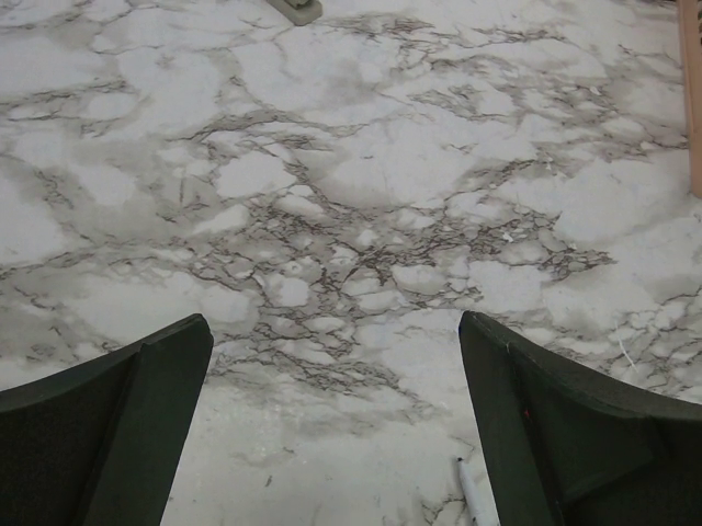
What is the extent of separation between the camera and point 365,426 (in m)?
0.267

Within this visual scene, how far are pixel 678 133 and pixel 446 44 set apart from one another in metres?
0.239

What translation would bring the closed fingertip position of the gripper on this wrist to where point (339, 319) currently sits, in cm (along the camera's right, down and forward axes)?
(-0.3, 1.6, 14.2)

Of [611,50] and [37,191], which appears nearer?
[37,191]

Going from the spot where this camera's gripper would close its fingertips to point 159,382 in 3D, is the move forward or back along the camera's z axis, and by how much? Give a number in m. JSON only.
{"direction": "back", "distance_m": 0.040}

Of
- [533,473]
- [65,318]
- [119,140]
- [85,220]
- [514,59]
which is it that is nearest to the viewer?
[533,473]

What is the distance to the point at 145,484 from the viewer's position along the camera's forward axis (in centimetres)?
10.2

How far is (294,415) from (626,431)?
22.7 centimetres

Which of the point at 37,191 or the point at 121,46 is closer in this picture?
the point at 37,191

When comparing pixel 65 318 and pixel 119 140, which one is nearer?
pixel 65 318

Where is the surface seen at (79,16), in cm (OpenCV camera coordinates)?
(-23.3, -21.3, 36.0)

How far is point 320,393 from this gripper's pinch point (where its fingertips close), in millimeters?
137

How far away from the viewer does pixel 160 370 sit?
4.32 inches

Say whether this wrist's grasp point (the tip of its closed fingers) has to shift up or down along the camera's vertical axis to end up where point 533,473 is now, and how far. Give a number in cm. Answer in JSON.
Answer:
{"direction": "down", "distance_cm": 2.6}

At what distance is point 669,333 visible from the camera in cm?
32.3

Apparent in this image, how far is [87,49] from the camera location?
348 millimetres

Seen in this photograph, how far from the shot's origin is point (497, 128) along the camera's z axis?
0.378 meters

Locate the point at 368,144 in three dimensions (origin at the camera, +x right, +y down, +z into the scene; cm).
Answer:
(1.0, -10.2, 35.1)

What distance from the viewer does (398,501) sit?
253 millimetres

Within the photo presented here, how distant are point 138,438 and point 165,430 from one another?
0.046ft

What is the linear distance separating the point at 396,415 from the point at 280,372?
3.10 inches

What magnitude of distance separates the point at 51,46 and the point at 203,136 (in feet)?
0.494

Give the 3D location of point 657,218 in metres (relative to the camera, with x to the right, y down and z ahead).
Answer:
(0.259, -0.043, 0.365)

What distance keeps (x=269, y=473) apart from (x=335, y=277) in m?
0.130

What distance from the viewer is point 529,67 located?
1.364 ft

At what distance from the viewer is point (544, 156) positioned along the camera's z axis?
37.4 cm

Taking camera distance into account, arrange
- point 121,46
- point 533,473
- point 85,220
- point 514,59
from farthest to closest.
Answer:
1. point 514,59
2. point 121,46
3. point 85,220
4. point 533,473
